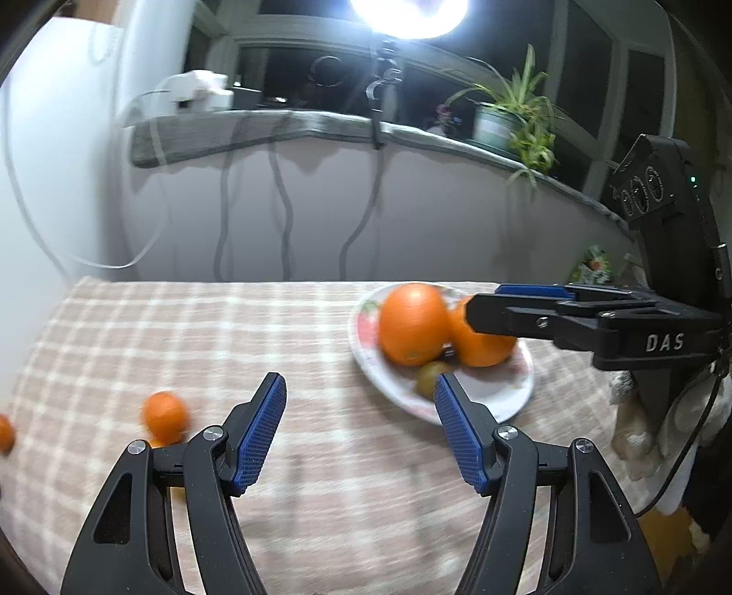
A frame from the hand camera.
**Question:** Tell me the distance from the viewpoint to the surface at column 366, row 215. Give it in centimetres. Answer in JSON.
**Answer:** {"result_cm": 48.7}

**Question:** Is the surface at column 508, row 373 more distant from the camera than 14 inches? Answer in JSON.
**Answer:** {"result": false}

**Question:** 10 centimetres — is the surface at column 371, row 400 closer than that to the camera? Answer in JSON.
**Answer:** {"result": false}

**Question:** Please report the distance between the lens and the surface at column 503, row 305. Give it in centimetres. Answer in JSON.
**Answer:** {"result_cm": 11.8}

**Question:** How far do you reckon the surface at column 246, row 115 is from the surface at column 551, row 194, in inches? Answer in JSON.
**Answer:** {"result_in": 26.0}

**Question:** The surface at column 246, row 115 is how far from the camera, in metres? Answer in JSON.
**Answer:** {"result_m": 0.326}

